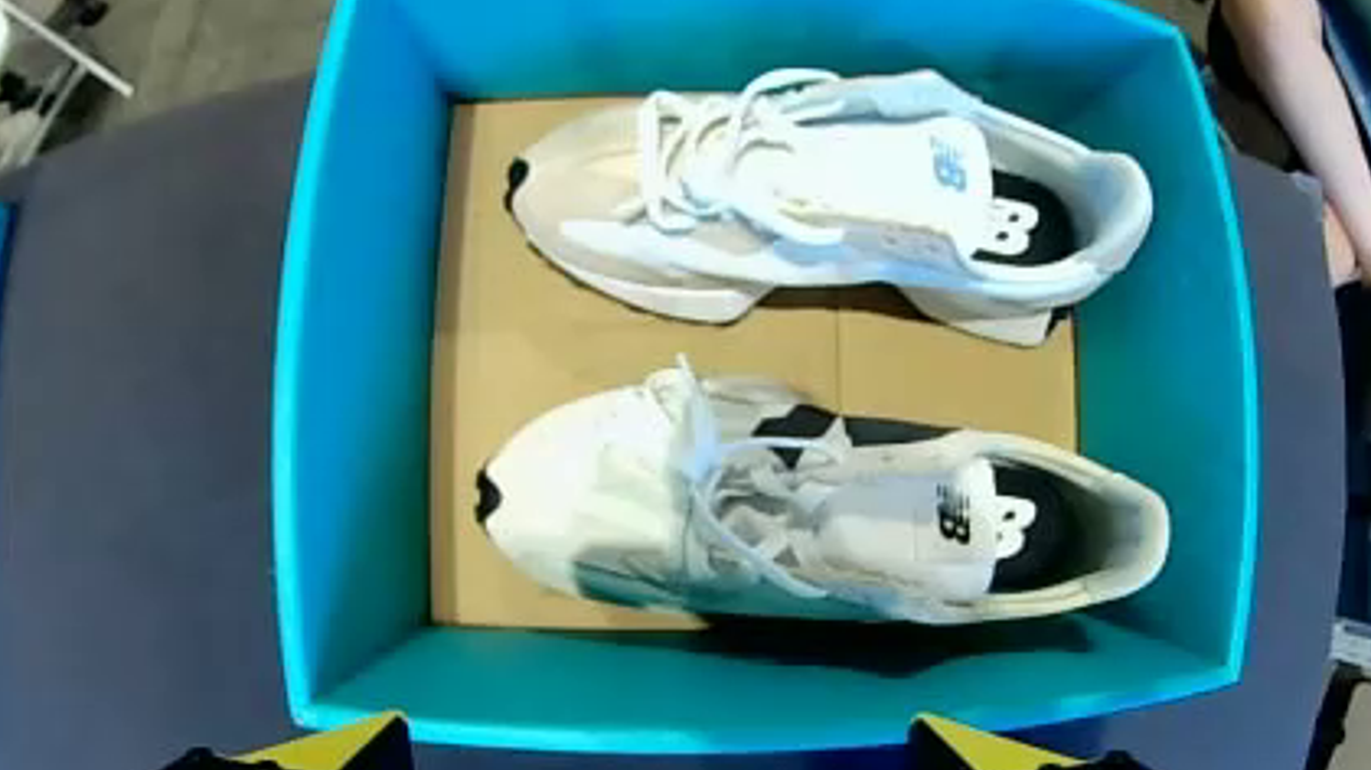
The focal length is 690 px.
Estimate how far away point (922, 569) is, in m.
0.234
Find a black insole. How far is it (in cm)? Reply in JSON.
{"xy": [1049, 203], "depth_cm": 28.7}
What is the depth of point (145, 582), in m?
0.342
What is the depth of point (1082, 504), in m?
0.268
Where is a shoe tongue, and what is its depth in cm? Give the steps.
Location: (925, 530)
Opposite edges: (905, 475), (913, 586)
Span in pixels = √((913 − 905)² + (586 − 475)²) = 111 px
Physical span ≈ 4.1 cm
Depth = focal length × physical span / span in pixels = 690 × 4.1 / 111 = 25.5 cm
